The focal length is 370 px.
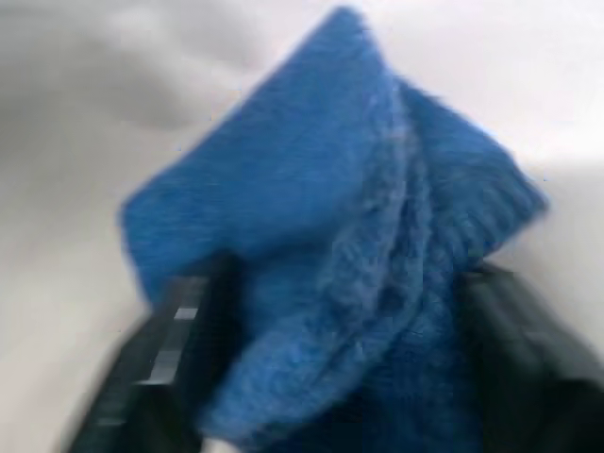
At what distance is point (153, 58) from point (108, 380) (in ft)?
0.41

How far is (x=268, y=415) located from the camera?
0.06m

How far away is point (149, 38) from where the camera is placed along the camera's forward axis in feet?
0.48

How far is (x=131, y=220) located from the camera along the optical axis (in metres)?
0.10

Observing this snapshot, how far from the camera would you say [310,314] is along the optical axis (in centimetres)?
6.8

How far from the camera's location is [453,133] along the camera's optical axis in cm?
8.5

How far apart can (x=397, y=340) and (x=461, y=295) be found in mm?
15

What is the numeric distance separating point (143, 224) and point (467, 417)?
8.8 centimetres

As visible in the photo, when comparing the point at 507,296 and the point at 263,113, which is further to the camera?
the point at 263,113

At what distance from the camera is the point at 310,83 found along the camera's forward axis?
0.10 m

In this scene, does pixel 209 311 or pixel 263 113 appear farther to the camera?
pixel 263 113

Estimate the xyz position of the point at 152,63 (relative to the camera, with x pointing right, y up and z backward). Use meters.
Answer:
(-0.055, 0.062, -0.141)

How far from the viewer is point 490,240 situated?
7.8cm

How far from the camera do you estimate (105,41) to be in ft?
0.49

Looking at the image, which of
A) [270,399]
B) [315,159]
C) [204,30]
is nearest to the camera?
[270,399]

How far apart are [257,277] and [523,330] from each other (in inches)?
2.17

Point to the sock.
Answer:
(330, 256)

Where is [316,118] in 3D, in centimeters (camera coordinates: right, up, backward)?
(0.5, 2.7, -9.5)
